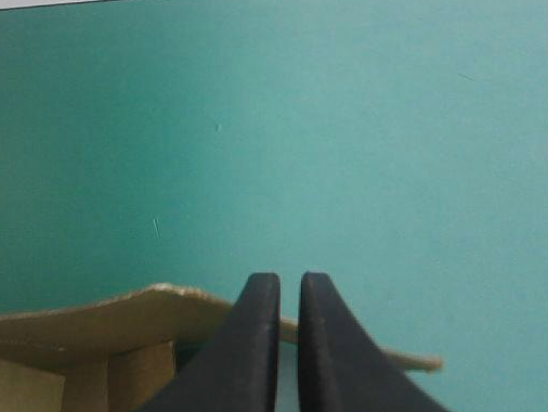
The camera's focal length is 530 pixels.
Let me check the distance from the spot at column 466, row 183 to the spot at column 412, row 283.
(A) 6 centimetres
(B) 4 centimetres
(C) 12 centimetres
(D) 9 centimetres
-> D
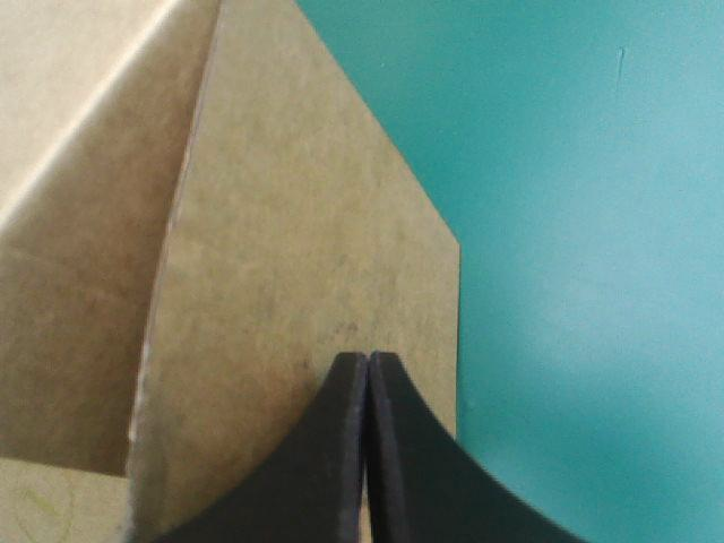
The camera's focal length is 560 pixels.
Let me check the distance from the spot at column 464, row 44 to the spot at column 609, row 144.
(A) 19 centimetres
(B) 9 centimetres
(C) 13 centimetres
-> B
